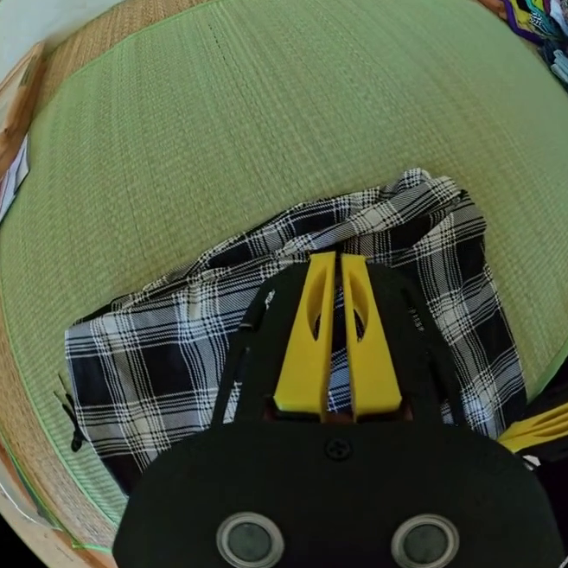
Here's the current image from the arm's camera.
* **larger camera distance pixel (284, 412) or pixel (200, 396):** pixel (200, 396)
* **camera depth of pixel (175, 86) (cm):** 24.5
* **extra camera distance pixel (187, 184) compared to pixel (438, 218) (cm):** 4.8
